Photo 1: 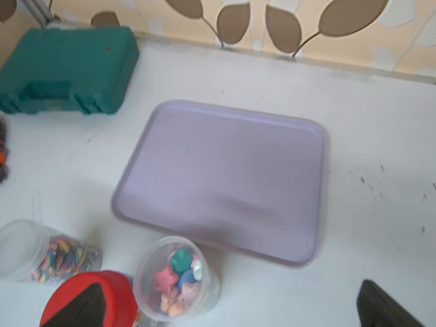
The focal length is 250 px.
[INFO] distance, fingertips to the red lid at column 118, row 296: 16.6 centimetres
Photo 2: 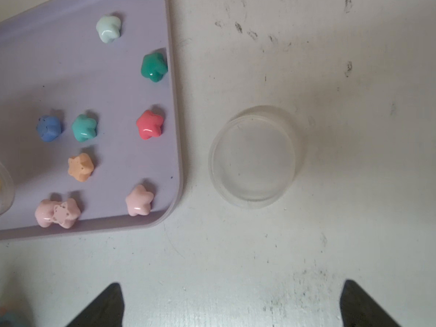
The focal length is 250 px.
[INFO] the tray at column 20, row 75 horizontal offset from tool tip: 23.4 centimetres to the left
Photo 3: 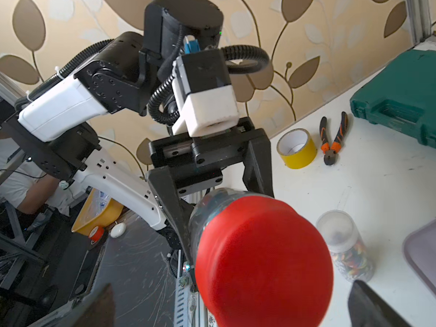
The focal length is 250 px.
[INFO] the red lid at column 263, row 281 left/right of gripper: right
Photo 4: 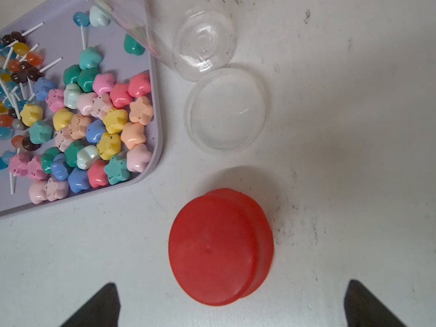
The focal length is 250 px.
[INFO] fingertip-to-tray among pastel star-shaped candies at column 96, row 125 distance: 20.0 centimetres
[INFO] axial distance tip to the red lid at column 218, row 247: 5.4 centimetres
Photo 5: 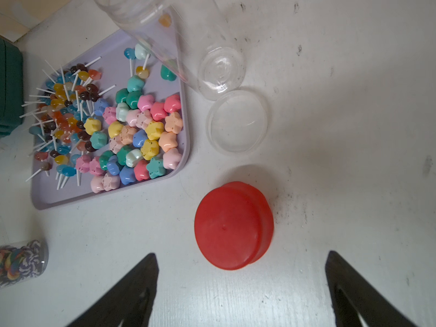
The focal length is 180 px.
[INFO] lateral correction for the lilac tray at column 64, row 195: left
